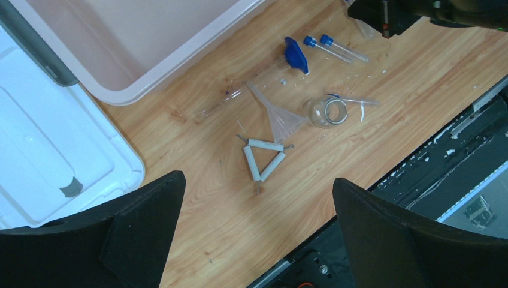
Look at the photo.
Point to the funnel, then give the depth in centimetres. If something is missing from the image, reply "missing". (278, 117), 38.2 centimeters
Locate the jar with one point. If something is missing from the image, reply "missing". (326, 112)
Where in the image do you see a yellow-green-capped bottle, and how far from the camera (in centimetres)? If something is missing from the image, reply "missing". missing
